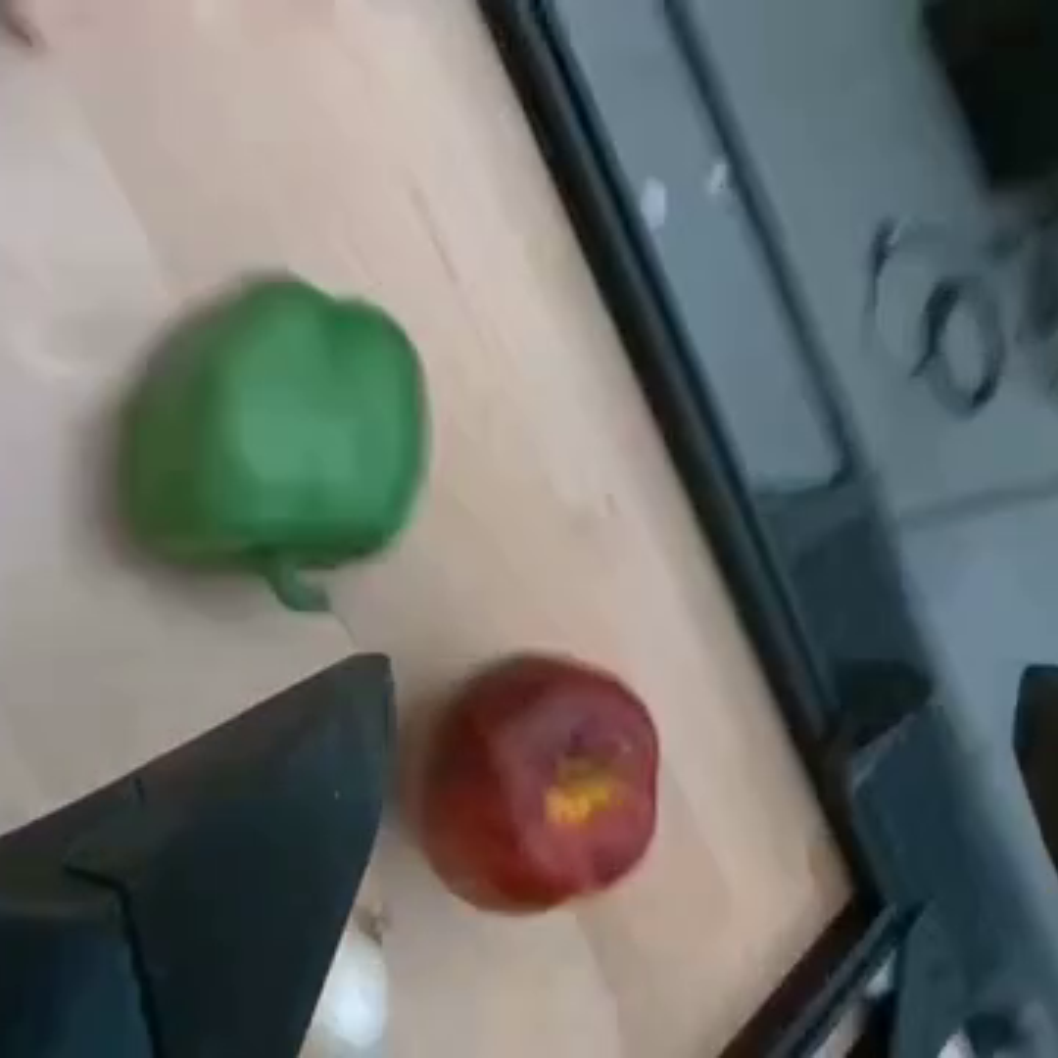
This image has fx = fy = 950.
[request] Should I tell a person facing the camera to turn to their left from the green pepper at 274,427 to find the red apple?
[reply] Yes
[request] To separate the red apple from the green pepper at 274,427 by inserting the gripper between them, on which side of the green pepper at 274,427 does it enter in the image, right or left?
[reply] Right
